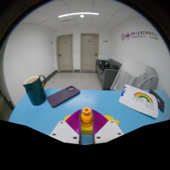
viewer distance to the charger at (x=87, y=118) ... 12.9 centimetres
closer: the blue table at (x=45, y=114) or the surface at (x=132, y=67) ... The blue table at (x=45, y=114)
camera depth of the surface at (x=38, y=94) ... 23.0 centimetres
